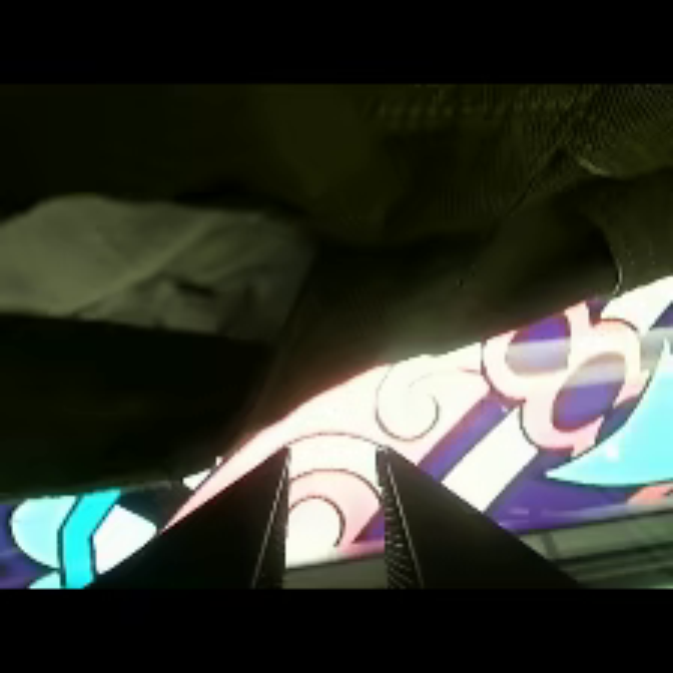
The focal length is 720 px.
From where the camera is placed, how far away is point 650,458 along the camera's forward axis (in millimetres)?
259

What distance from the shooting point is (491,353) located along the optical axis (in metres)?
0.24

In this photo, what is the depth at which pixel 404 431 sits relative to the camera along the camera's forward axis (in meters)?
0.24

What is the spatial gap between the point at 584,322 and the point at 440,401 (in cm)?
5.4

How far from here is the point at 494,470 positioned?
0.25 m

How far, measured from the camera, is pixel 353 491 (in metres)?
0.25

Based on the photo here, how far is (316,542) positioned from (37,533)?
94mm

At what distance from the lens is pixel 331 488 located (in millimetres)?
247

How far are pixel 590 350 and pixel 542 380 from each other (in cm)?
1.9

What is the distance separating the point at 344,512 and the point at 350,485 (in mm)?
11

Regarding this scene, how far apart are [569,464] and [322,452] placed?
8.9 centimetres

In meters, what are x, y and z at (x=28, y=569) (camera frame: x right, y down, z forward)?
(-0.096, 0.074, 0.242)

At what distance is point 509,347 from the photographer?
0.24m

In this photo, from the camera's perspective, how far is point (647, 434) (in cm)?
25.6

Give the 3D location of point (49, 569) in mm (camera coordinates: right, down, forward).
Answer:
(-90, 75, 243)

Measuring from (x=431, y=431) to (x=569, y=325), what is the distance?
5.7cm

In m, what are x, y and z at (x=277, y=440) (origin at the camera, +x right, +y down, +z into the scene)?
(-0.012, 0.030, 0.238)

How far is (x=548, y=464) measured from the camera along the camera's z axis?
0.26 metres
